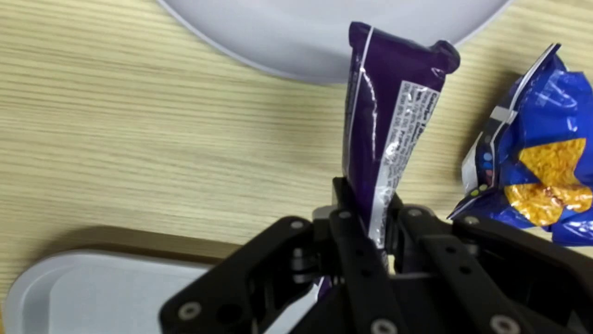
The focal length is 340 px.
dist the blue chip bag at [551, 162] to the surface at [198, 35]?
Options: 207 millimeters | 69 millimeters | 119 millimeters | 359 millimeters
Answer: 207 millimeters
camera to the purple-wrapped bar at [384, 116] distance pls
Options: 88 millimeters | 176 millimeters | 124 millimeters | 62 millimeters
Answer: 124 millimeters
Could you work out the distance between the grey plate at [287, 41] and the surface at [477, 37]?
Options: 376 millimeters | 123 millimeters | 71 millimeters | 215 millimeters
Answer: 123 millimeters
What is the depth value of the grey plate at [287, 41]?
Options: 87 millimeters | 199 millimeters | 58 millimeters | 132 millimeters
Answer: 199 millimeters
What's the range from the camera to the surface at [374, 80]?
Options: 122 millimeters | 190 millimeters
Answer: 122 millimeters
Which one is closer to the lens, the blue chip bag at [551, 162] or the surface at [261, 250], in this image?
Options: the surface at [261, 250] | the blue chip bag at [551, 162]
Answer: the surface at [261, 250]
Is the surface at [236, 140] at less than 420 millimeters from the camera?
Options: No | Yes
Answer: Yes
Report the depth value at the surface at [198, 35].
Options: 386 millimeters | 182 millimeters
Answer: 182 millimeters
